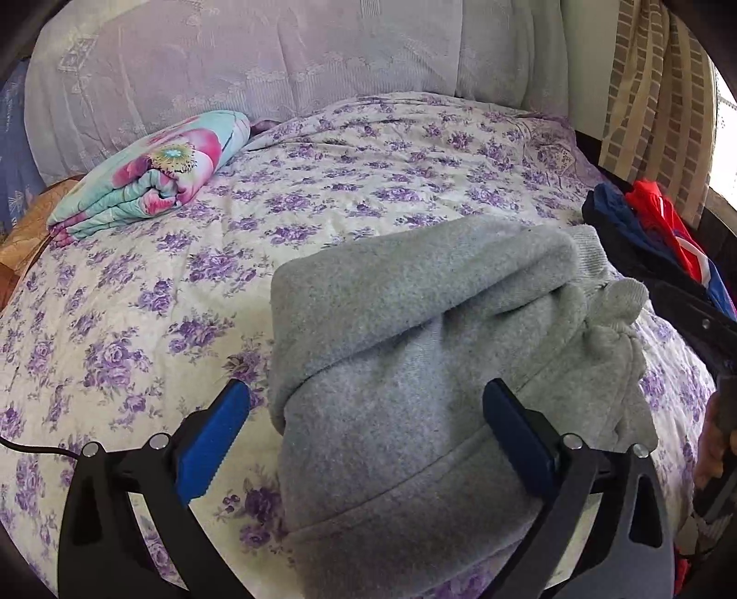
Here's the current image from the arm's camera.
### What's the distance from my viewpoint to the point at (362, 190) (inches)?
Close to 16.3 in.

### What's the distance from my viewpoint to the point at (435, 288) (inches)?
Close to 4.4 in.

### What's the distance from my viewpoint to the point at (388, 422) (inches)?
Close to 3.9 in.

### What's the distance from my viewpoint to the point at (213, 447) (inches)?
Close to 3.0 in.

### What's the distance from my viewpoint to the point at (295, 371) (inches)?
Close to 4.4 in.

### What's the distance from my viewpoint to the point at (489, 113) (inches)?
Close to 23.6 in.

